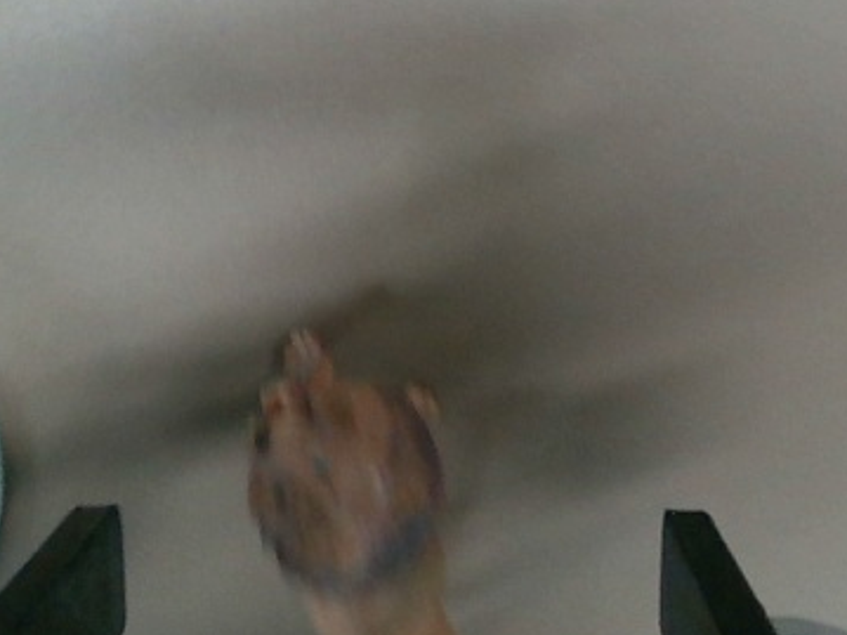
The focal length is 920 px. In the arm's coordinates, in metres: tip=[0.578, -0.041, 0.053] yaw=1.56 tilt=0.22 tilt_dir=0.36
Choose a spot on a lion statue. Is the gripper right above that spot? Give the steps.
Lion statue: at (352, 529)
Spot straight below the gripper: (395, 530)
Offset right in the image ≈ -0.007 m
Offset up in the image ≈ 0.005 m
Image right, in the arm's axes = (cos(yaw), sin(yaw)) = (cos(1.56), sin(1.56)) = (0.011, 1.000)
Image up, in the arm's axes = (-sin(yaw), cos(yaw)) = (-1.000, 0.011)
Move = offset right × image right + offset up × image up = -0.007 × (0.011, 1.000) + 0.005 × (-1.000, 0.011) = (-0.005, -0.007) m
New position = tip + move = (0.578, -0.041) + (-0.005, -0.007) = (0.573, -0.048) m
Length of the move = √((-0.005)² + (-0.007)²) = 0.009 m
Lined up (within 0.02 m)? 0.009 < 0.02, so yes
